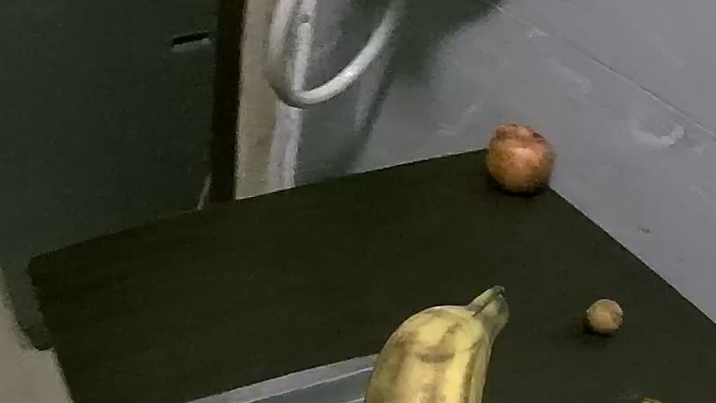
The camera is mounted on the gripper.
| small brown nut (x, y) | 604,315 |
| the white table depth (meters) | no white table in this image |
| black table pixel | 284,271 |
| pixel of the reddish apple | 517,158 |
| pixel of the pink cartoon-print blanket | no pink cartoon-print blanket in view |
